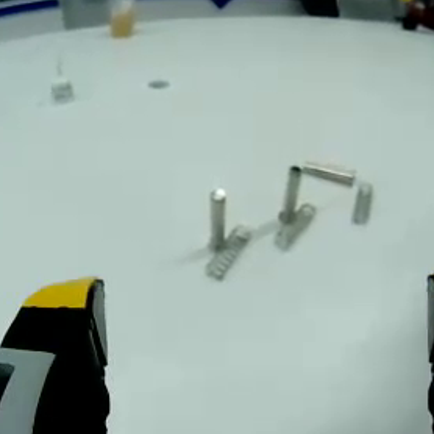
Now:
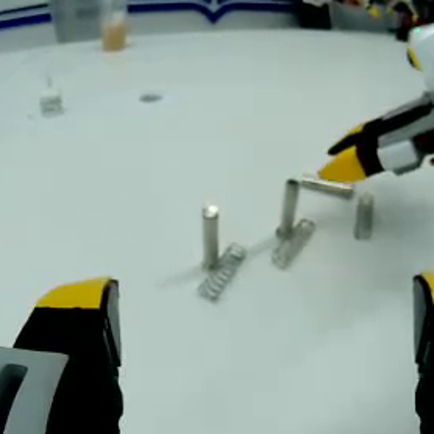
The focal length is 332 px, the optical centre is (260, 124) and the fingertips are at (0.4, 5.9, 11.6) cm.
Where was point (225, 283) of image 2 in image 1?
[231, 263]
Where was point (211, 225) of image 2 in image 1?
[218, 208]
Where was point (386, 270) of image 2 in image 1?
[383, 256]
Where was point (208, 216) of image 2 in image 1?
[216, 198]
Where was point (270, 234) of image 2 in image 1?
[274, 218]
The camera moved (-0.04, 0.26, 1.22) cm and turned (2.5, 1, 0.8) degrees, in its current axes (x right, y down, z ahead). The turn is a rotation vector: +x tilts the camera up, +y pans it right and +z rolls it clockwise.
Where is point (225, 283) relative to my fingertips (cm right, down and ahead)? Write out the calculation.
Match in image 1: (231, 263)
Lens distortion: too large to triangulate
Estimated depth ≈ 23.1 cm
Right of the camera ≈ -2.7 cm
Down from the camera ≈ 12.1 cm
Offset = (right, down, depth) − fingertips = (-2.7, 12.1, 23.1) − (0.4, 5.9, 11.6) = (-3.1, 6.2, 11.5) cm
Would closing now pinch that exact spot? no
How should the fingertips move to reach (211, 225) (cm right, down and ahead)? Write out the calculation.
Match in image 1: (218, 208)
Lens distortion: small
Corrected for the turn = (218, 208) rotated by (-2.5, -1, -0.8) degrees = (213, 224)
Parallax in x = 213 − 211 = 2 px, too small to triangulate
Estimated depth ≈ 22.2 cm
Right of the camera ≈ -3.4 cm
Down from the camera ≈ 7.0 cm
Offset = (right, down, depth) − fingertips = (-3.4, 7.0, 22.2) − (0.4, 5.9, 11.6) = (-3.8, 1.1, 10.6) cm
Would closing now pinch that exact spot? no
